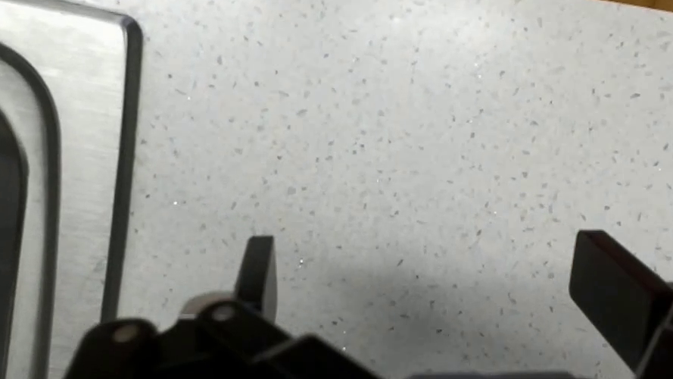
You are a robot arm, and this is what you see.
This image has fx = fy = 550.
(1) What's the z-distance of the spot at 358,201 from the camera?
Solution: 26.4 cm
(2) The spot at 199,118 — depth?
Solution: 25.7 cm
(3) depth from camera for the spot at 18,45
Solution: 24.8 cm
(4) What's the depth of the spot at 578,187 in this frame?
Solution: 26.8 cm
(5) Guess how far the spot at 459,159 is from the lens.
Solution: 26.4 cm
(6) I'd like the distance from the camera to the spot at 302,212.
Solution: 26.3 cm
